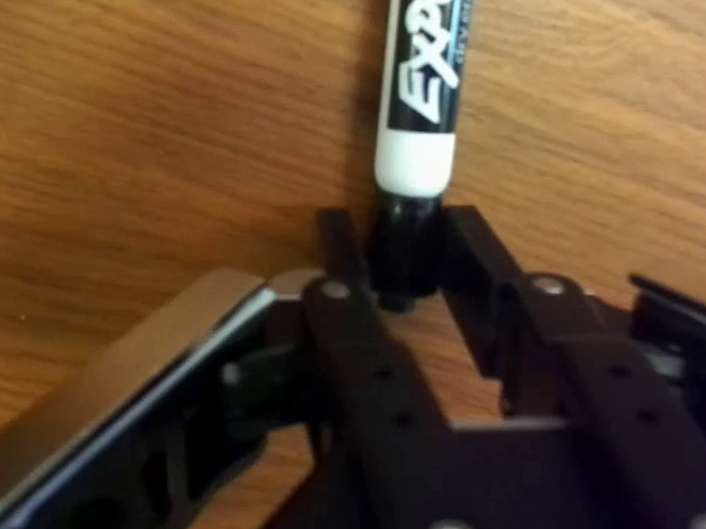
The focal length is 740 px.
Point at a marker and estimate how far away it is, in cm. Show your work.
Location: (404, 164)
Edge pixels: (386, 52), (464, 60)
Size in pixels = sqrt((464 - 386)^2 + (60 - 52)^2) = 78 px
True size ≈ 1.7 cm
Distance from the camera = focal length * true size / size in pixels = 740 * 1.7 / 78 = 16.1 cm
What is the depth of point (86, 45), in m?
0.17
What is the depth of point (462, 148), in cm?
18.0
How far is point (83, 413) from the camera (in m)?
0.10
